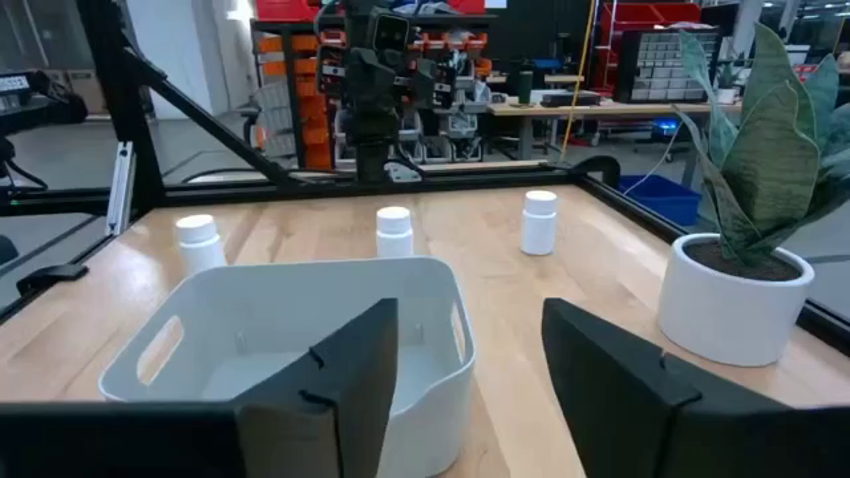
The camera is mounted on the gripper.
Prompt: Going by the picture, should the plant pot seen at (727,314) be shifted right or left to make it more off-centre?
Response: Right

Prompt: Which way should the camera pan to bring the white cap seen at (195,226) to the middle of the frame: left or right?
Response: Left

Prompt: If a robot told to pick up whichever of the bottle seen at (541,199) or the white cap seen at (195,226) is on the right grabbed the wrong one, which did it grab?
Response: The white cap

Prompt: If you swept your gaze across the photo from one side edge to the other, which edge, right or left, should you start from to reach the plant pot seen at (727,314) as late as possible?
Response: Left

